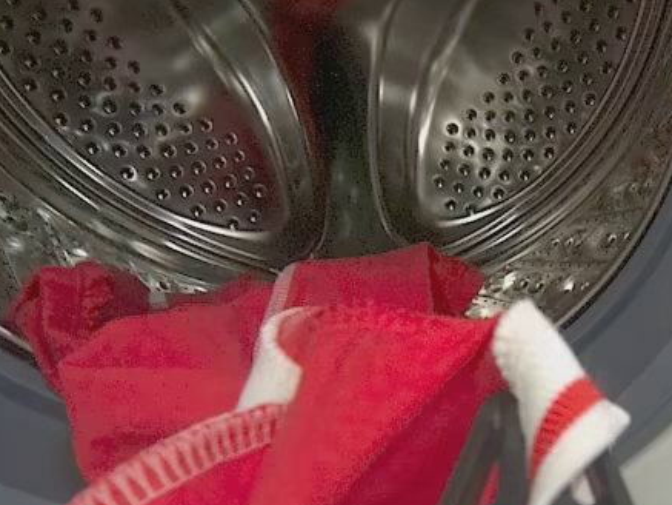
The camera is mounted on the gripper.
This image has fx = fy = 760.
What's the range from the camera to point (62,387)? That's 296 millimetres.
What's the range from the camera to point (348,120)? That's 538 millimetres.
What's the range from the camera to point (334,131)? That's 547 millimetres.
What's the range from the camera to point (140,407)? That's 279 millimetres.
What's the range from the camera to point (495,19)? That's 488 millimetres.
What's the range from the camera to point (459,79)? That's 513 millimetres.
